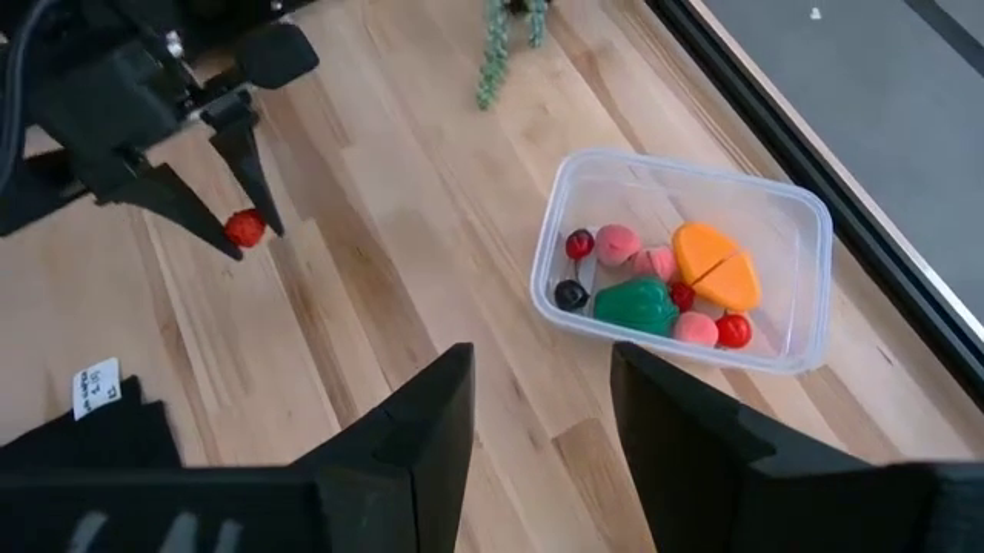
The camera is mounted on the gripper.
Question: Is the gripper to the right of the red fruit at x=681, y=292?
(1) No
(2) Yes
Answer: 1

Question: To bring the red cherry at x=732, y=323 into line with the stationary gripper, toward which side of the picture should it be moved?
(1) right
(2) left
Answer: 2

